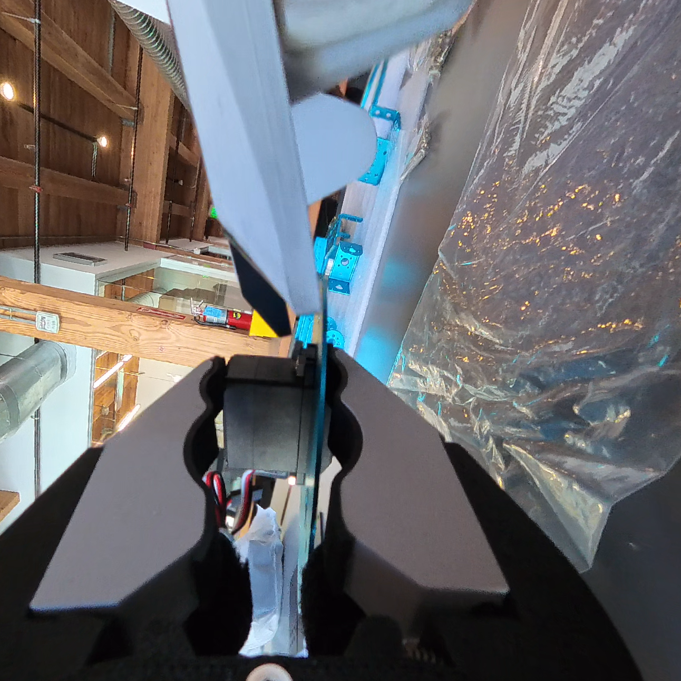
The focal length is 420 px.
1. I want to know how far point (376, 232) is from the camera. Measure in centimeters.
41
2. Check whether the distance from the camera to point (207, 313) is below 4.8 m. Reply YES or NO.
YES
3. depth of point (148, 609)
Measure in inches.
2
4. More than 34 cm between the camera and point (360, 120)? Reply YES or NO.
NO
